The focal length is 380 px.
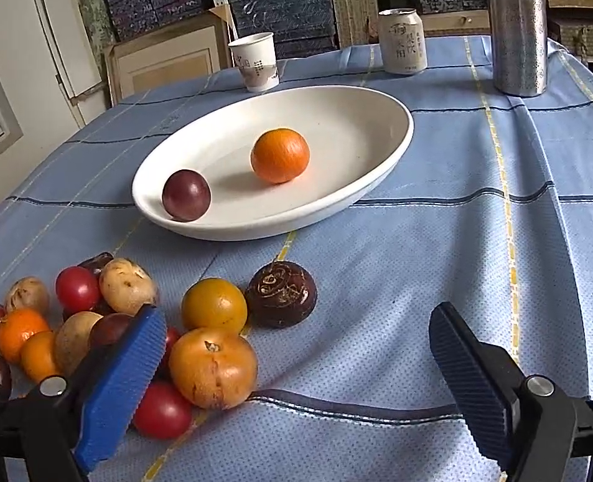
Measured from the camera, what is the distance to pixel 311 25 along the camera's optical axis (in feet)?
4.176

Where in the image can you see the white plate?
[359, 104]

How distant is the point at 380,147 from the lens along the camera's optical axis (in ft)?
1.054

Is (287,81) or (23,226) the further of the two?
(287,81)

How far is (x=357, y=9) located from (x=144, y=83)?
3.045ft

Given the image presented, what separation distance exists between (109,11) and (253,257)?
5.942 ft

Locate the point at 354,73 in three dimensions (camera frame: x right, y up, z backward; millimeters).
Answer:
(88, 252, -536)

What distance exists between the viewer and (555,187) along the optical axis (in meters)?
0.246

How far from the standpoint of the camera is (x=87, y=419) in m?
0.066

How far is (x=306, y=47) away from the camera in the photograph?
1.333 m

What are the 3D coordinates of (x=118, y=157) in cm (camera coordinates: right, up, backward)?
(-25.5, 11.5, -49.7)

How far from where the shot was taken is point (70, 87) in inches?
53.51

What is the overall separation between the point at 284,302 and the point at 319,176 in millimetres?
145

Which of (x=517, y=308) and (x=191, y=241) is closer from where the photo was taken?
(x=517, y=308)

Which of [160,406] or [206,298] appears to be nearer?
[160,406]

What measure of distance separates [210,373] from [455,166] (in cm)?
24.8

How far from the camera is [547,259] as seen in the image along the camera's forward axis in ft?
0.636

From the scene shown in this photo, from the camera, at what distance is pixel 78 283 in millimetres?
220
